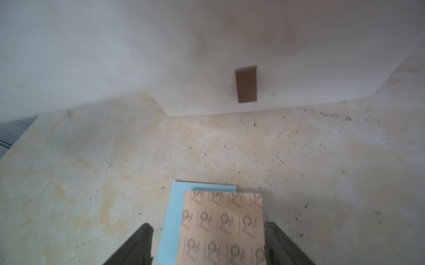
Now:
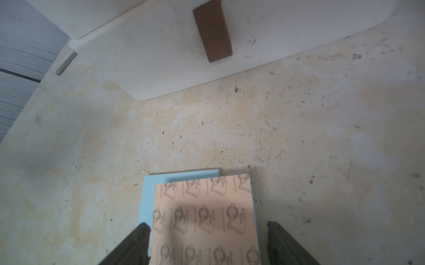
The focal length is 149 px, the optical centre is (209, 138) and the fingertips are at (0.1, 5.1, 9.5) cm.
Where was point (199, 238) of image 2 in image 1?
[220, 236]
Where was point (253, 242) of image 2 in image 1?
[261, 244]
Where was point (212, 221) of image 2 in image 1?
[231, 225]
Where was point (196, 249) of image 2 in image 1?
[217, 244]
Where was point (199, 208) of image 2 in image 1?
[221, 214]
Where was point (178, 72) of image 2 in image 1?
[210, 103]
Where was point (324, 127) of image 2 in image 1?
[319, 167]
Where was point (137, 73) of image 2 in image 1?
[177, 98]
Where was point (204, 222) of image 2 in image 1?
[224, 225]
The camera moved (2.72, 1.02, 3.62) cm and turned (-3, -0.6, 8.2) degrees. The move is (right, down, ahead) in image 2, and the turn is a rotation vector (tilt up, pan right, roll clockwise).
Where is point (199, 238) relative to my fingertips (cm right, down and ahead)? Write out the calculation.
Match in image 1: (220, 236)
Lens distortion: small
Corrected for the turn = (220, 236) rotated by (3, 0.6, -8.2) degrees = (234, 223)
Shift in x = 234 - 199 = 35 px
Pixels from centre = 234 - 209 = 25 px
Depth = (focal length * move right - pixels from centre * move ahead) / shift = (149 * 2.72 - 25 * 3.62) / 35 = (405.28 - 90.5) / 35 = 314.78 / 35 = 9.0 cm
Right of the camera ≈ -0.6 cm
Down from the camera ≈ 5.6 cm
From the fingertips = (right, down, depth) - fingertips = (-0.6, 5.6, 9.0) - (0.1, 5.1, 9.5) = (-0.7, 0.5, -0.5) cm
Would the fingertips close on that exact spot? yes
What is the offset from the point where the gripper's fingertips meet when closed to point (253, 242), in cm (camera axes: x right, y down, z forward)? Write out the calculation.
Match in image 1: (261, 244)
Lens distortion: small
Corrected for the turn = (261, 244) rotated by (3, 0.6, -8.2) degrees = (275, 225)
Shift in x = 275 - 253 = 22 px
Pixels from centre = 275 - 209 = 66 px
Depth = (focal length * move right - pixels from centre * move ahead) / shift = (149 * 2.72 - 66 * 3.62) / 22 = (405.28 - 238.92) / 22 = 166.36 / 22 = 7.6 cm
Right of the camera ≈ 2.2 cm
Down from the camera ≈ 4.9 cm
From the fingertips = (right, down, depth) - fingertips = (2.2, 4.9, 7.6) - (0.1, 5.1, 9.5) = (2.1, -0.2, -1.9) cm
Would the fingertips close on that exact spot? maybe
